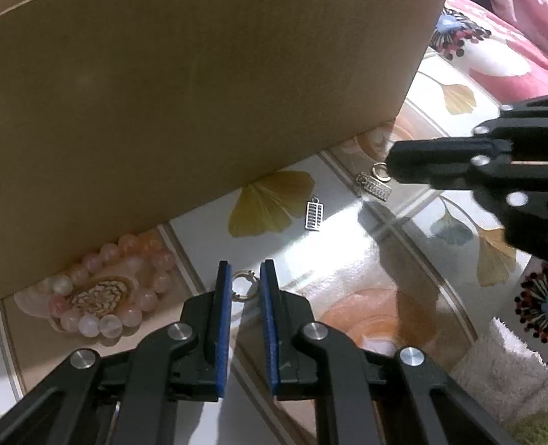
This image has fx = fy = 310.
Operator: How far is the spot at 406,121 from me, looking through this camera? Answer in a sentence.
Robot: The spot at 406,121 lies at roughly 198 mm from the camera.
Operator: I'd like the distance from the camera to the spot at 222,69. Answer in a sentence.
Robot: The spot at 222,69 is at a depth of 84 mm.
Operator: What's the distance from my viewpoint to the spot at 282,255? Answer in a sentence.
Robot: From the lens, the spot at 282,255 is about 138 mm away.
